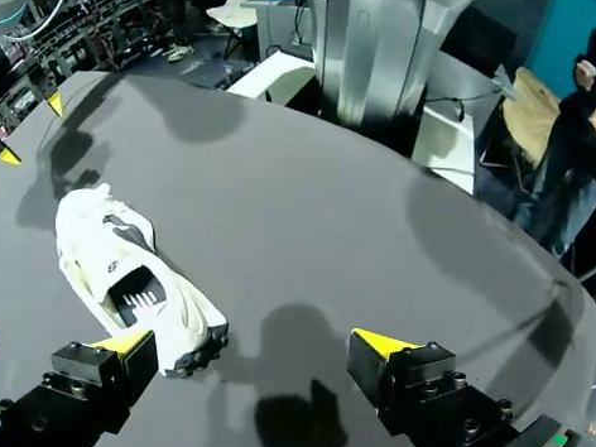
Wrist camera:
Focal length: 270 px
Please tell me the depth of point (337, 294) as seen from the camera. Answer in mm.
approximately 278 mm
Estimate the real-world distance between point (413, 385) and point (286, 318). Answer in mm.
approximately 211 mm
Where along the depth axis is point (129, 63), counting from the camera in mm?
approximately 1986 mm
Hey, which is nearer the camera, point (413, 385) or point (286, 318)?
point (413, 385)
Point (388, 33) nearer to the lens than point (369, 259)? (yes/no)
no
